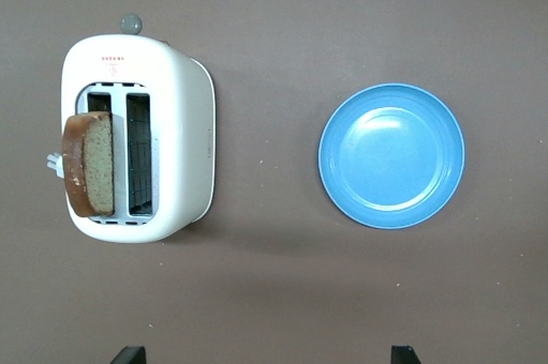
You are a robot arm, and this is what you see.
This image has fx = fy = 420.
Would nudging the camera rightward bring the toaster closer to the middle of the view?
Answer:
No
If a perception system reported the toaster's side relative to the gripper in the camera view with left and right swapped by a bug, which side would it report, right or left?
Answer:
Right
